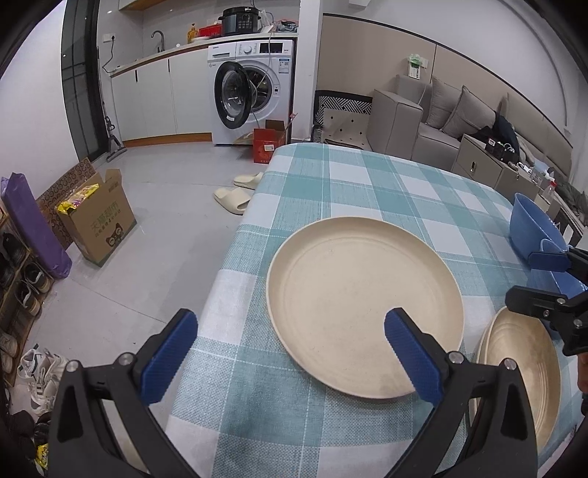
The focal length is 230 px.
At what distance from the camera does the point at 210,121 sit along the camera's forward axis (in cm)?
158.3

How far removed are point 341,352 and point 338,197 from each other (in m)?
0.238

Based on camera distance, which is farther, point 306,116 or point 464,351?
point 306,116

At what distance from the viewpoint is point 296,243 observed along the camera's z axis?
233mm

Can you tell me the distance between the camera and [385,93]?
4.396ft

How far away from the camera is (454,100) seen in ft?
3.932

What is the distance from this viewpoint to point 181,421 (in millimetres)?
117

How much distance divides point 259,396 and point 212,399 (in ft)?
0.122

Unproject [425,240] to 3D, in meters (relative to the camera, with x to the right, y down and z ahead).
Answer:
(0.190, -0.006, 0.284)

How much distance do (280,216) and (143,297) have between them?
692 mm

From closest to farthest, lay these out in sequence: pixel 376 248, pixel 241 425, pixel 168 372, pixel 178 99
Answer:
pixel 168 372 → pixel 241 425 → pixel 376 248 → pixel 178 99

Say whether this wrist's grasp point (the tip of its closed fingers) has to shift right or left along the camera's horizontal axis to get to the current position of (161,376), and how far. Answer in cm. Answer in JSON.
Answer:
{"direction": "left", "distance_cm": 5.1}

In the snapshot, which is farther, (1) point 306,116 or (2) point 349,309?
(1) point 306,116

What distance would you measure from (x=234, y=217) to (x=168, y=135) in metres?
1.436

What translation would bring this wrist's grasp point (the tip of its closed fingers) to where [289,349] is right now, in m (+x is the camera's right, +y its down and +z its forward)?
(-0.002, 0.040, 0.018)

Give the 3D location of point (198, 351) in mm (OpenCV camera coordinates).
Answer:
(-80, 90, 164)

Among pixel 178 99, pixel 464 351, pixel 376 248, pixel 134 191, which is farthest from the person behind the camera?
pixel 178 99

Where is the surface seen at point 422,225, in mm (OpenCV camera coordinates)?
(201, -29, 308)

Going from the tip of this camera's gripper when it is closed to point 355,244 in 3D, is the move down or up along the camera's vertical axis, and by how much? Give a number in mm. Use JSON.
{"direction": "up", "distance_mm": 35}

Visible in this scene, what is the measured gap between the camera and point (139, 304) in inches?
25.81

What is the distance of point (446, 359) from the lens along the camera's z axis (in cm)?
6.3

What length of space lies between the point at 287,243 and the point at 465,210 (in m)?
0.390

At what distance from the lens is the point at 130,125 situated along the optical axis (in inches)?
63.96

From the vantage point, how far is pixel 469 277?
23.7 cm

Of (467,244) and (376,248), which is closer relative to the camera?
(376,248)

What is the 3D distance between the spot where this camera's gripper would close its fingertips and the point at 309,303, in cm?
7.6

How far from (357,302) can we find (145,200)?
4.387ft
